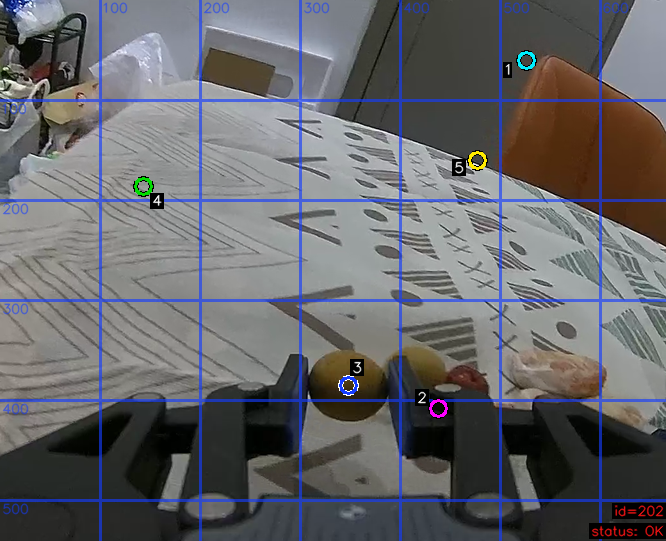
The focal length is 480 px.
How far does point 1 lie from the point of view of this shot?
Roughly 149.8 cm
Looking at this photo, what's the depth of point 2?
Roughly 10.5 cm
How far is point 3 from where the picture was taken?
Roughly 13.1 cm
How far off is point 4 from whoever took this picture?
Roughly 26.7 cm
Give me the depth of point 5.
Roughly 172.7 cm
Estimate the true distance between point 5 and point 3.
Roughly 174.5 cm
